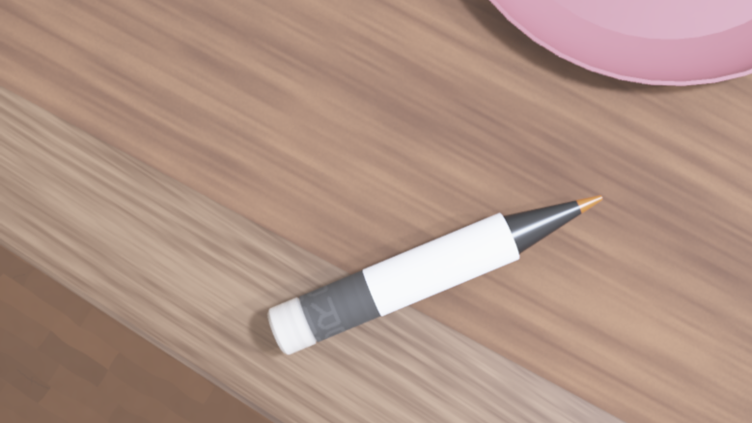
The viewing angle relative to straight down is 4 degrees.
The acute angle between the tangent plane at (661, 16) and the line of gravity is 90 degrees.
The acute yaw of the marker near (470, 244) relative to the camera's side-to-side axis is 22 degrees.
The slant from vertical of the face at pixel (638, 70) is 61 degrees.
